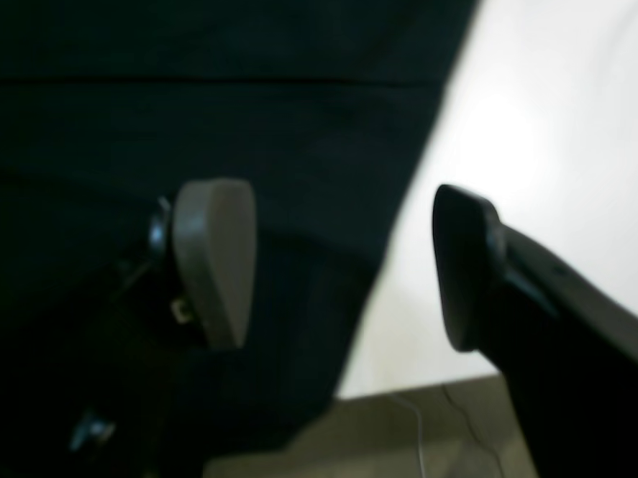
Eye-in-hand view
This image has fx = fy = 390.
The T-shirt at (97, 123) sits 6 inches from the camera.
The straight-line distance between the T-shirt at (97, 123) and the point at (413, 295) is 6 inches.
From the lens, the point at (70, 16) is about 6 inches away.
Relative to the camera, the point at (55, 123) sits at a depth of 6 inches.
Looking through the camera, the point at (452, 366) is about 7 inches away.
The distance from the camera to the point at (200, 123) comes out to 6 inches.
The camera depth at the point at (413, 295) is 7 inches.
